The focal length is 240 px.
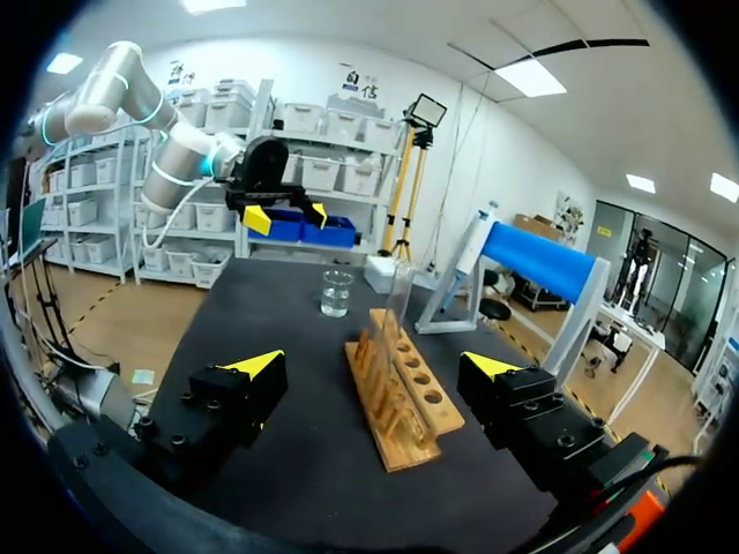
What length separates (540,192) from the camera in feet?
10.069

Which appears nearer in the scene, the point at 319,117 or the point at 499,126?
the point at 319,117

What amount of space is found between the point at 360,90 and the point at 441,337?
2465mm

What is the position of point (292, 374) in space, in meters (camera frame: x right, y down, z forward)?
(-0.125, 0.160, 0.333)

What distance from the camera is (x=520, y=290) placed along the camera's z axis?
2.972 metres

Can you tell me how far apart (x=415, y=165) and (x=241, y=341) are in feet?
8.010

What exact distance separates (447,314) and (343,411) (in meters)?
0.415

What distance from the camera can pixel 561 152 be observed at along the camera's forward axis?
9.708 ft

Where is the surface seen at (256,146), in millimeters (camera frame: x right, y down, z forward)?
(-170, -179, 290)

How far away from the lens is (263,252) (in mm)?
2085

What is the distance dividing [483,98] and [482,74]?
0.540 metres

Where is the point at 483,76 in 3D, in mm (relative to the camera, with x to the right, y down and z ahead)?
(1209, -2144, 1866)

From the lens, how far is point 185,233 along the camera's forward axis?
1543mm

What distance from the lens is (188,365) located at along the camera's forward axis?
10.78 inches

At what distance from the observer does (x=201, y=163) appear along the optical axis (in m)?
0.354

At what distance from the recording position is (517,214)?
293.0cm

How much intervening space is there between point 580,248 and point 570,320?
5.701 meters

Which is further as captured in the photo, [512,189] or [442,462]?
[512,189]

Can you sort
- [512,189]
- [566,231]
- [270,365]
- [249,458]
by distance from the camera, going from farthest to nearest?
[566,231] → [512,189] → [249,458] → [270,365]

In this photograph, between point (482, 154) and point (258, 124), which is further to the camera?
point (482, 154)

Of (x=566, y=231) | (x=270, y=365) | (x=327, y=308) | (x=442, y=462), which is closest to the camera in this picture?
(x=270, y=365)

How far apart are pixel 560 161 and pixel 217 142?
15.476 feet

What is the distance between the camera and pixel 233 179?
0.333 meters
